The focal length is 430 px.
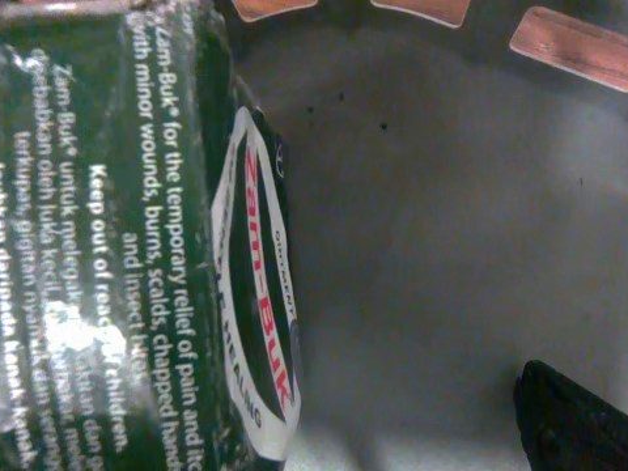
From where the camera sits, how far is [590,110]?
85 millimetres

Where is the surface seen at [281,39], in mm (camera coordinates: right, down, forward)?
(-7, -43, 94)

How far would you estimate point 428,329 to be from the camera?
0.095 m

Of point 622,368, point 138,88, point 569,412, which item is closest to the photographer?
point 138,88

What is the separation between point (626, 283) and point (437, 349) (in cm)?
4.4

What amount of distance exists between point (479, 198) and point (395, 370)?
0.044 meters

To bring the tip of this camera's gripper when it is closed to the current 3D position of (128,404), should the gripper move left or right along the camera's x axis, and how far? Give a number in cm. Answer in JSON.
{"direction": "left", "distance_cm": 2.6}

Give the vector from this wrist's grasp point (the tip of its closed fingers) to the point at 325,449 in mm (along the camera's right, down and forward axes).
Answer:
(-4, 16, 4)

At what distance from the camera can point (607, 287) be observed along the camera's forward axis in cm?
8.9

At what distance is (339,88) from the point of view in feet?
0.323

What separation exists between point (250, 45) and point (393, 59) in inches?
1.24

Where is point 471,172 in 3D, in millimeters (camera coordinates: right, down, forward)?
(36, -15, 95)

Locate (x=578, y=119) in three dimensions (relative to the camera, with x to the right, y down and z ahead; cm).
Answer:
(5.7, -2.5, 8.6)

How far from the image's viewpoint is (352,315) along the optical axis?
0.098 meters

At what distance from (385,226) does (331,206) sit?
0.014 meters

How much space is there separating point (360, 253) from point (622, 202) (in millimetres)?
60

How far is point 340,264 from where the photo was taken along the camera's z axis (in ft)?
0.326

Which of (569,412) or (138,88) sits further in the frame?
(569,412)

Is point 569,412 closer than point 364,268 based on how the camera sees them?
Yes

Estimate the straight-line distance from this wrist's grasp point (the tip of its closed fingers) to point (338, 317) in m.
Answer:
0.015

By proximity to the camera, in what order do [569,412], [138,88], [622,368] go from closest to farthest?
[138,88]
[569,412]
[622,368]

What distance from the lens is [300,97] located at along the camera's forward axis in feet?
0.332

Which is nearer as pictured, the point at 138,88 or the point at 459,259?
the point at 138,88

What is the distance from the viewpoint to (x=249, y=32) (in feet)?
0.299

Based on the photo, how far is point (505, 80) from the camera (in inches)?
3.45

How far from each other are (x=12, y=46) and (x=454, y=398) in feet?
0.318
